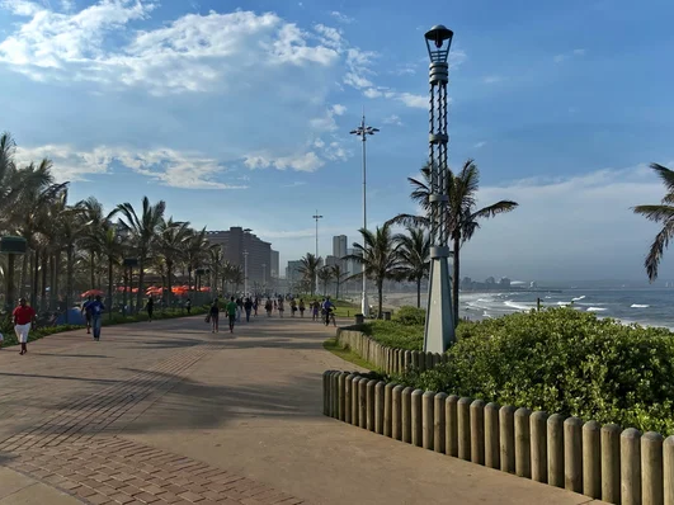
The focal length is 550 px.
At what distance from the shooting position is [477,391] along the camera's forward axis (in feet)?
18.9

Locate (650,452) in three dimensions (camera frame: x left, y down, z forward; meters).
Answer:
(-2.12, 1.35, 3.72)

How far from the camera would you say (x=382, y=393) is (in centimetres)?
607

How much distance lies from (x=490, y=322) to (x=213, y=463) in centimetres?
775

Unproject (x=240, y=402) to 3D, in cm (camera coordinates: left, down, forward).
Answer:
(137, 214, 790)

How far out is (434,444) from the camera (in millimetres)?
5330

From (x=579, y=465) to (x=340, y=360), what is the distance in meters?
9.18

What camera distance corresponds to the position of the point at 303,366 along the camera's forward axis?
12.1 m

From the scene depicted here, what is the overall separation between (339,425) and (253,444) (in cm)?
122

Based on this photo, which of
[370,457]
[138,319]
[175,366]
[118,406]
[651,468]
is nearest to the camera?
[651,468]

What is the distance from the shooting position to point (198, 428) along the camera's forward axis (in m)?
6.42

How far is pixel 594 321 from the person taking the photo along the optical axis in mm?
6878

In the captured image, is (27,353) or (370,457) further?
(27,353)

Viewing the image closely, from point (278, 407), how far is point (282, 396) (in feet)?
2.74

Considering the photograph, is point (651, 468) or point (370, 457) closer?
point (651, 468)

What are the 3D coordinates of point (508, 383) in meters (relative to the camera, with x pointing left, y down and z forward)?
(-1.69, 1.29, 5.42)

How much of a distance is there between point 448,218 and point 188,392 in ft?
38.1

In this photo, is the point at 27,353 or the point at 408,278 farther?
the point at 408,278

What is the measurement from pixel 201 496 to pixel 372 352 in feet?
27.4

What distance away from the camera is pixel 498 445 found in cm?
480

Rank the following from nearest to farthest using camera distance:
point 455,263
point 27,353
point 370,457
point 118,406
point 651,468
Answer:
1. point 651,468
2. point 370,457
3. point 118,406
4. point 27,353
5. point 455,263

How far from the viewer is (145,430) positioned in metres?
6.30

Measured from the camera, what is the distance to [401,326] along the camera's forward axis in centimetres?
1688
